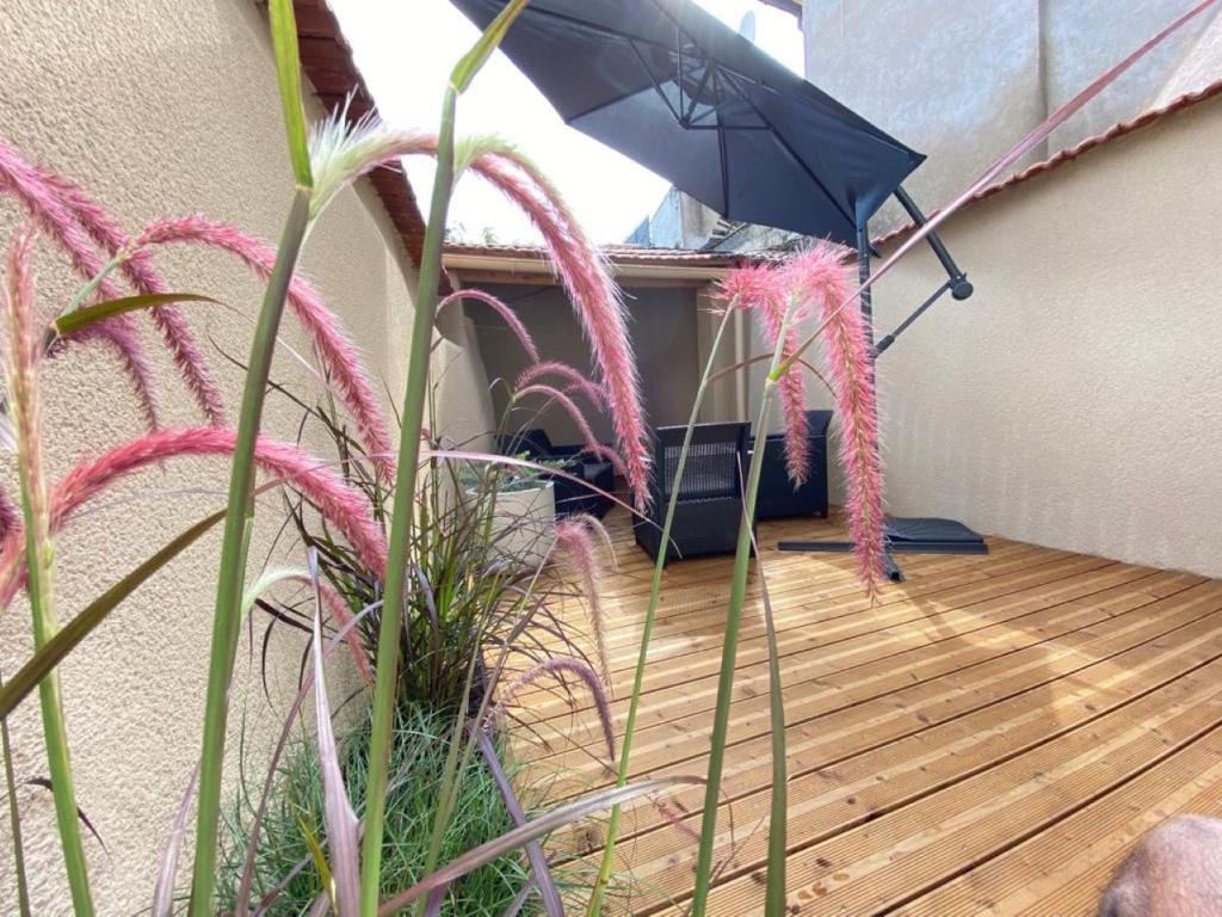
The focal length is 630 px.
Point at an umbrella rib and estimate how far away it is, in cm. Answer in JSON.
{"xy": [795, 155], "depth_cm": 278.8}
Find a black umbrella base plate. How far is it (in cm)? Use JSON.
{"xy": [908, 542], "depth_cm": 314.8}
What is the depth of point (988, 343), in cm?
330.3
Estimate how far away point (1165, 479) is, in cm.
268.1
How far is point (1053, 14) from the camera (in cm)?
345.0
